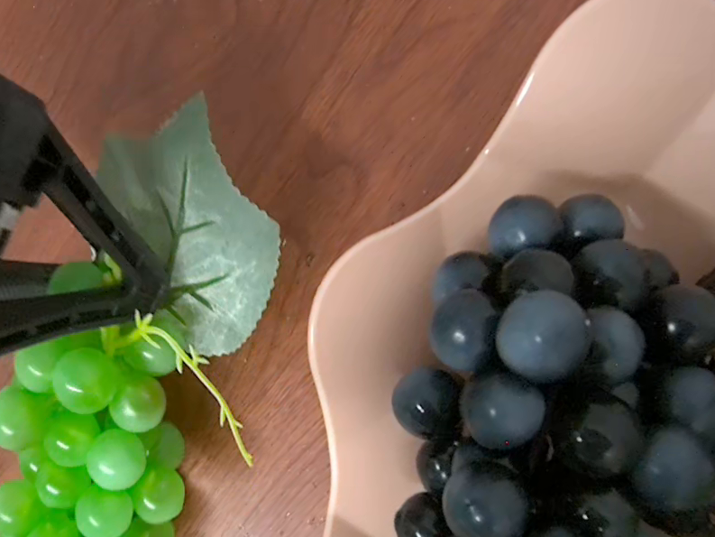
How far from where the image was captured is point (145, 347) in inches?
7.80

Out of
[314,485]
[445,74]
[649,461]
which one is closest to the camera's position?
[649,461]

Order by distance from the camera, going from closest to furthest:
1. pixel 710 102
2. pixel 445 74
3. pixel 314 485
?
pixel 710 102
pixel 314 485
pixel 445 74

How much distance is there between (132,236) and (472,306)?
0.324 feet

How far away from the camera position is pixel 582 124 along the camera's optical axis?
178 millimetres

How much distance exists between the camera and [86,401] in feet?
0.612

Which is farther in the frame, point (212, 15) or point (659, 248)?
point (212, 15)

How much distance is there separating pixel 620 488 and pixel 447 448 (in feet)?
0.133

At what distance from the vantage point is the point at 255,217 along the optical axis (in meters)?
0.198

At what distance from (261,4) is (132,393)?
0.154m

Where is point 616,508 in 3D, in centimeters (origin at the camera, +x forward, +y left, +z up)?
(13.6, -5.6, -5.0)

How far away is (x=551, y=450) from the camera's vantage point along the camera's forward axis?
0.468 feet

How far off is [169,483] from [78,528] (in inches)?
1.31

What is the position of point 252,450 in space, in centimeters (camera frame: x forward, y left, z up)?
(22.5, 4.1, -6.6)

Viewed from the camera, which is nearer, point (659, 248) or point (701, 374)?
point (701, 374)

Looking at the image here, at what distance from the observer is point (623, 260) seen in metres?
0.152

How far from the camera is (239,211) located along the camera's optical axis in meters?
0.197

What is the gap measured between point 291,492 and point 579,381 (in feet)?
0.398

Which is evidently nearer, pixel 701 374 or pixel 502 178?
pixel 701 374

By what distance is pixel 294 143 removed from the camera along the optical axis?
0.801ft

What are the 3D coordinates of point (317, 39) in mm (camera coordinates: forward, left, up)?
(250, 18, 82)

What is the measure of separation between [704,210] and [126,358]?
0.183 meters

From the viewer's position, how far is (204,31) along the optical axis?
25.8 cm
